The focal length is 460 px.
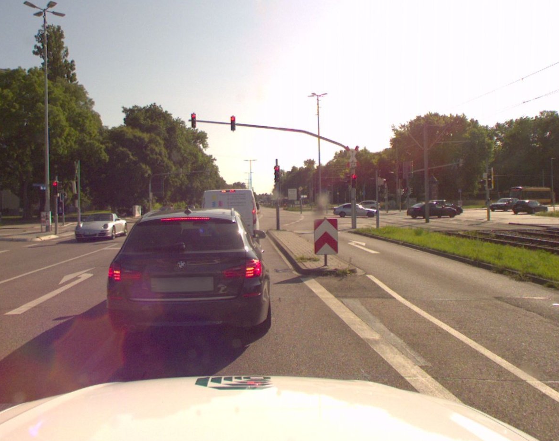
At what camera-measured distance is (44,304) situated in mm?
7011

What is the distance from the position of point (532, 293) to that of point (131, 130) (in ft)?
184

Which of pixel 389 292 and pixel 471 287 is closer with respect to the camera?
pixel 389 292

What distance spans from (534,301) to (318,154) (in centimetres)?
4882

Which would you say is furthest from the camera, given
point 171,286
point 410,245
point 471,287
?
point 410,245

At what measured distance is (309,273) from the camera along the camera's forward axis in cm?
984

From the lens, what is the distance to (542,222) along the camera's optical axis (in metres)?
31.9

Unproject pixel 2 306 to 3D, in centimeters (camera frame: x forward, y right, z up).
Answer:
(696, -448, -136)

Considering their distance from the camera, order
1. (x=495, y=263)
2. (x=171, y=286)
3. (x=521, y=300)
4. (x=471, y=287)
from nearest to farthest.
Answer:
(x=171, y=286), (x=521, y=300), (x=471, y=287), (x=495, y=263)

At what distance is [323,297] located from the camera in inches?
295

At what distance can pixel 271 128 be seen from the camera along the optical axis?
2685 cm

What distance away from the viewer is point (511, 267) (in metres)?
10.7

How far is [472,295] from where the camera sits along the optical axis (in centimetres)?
794

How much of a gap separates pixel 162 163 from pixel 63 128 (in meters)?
14.7

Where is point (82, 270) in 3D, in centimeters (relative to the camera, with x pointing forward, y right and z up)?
(1063, -480, -118)

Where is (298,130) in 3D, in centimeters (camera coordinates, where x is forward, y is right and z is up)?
(2708, 88, 522)

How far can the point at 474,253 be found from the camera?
41.0 ft

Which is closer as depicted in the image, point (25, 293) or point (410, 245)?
point (25, 293)

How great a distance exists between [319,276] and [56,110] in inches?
1748

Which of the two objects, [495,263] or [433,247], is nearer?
[495,263]

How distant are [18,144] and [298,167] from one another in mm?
49551

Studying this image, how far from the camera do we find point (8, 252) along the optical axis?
16.3m

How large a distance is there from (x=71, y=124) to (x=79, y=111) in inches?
106
